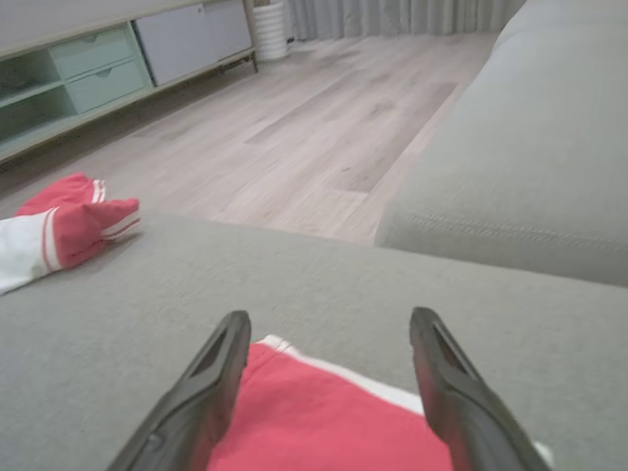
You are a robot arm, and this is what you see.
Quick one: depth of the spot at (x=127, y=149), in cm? Around 200.4 cm
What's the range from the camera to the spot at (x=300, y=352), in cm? Around 27.0 cm
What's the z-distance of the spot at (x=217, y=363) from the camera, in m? Around 0.086 m
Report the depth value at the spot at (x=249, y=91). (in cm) Around 260.0 cm
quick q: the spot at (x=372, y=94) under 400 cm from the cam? Yes
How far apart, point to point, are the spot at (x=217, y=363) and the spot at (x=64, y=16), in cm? Around 268.1 cm
